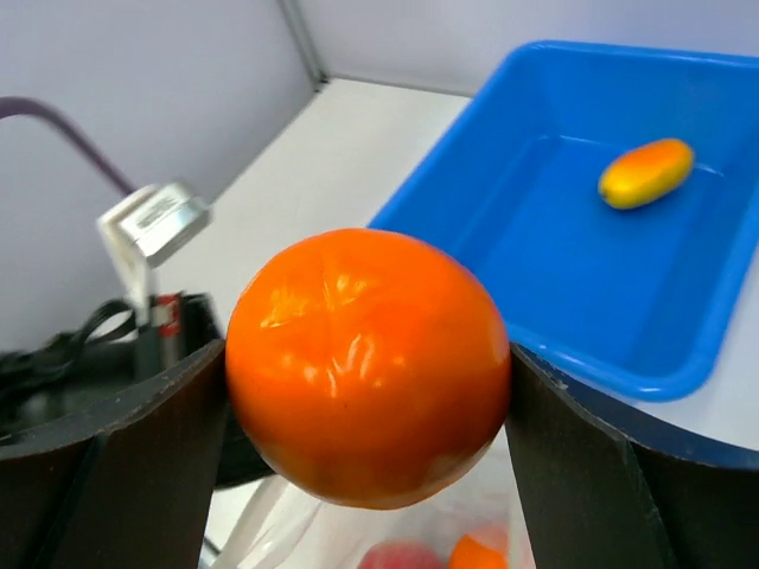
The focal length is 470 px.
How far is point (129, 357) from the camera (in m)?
0.223
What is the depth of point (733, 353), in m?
0.423
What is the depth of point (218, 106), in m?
0.801
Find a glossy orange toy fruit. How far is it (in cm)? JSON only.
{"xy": [368, 363], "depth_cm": 10.3}
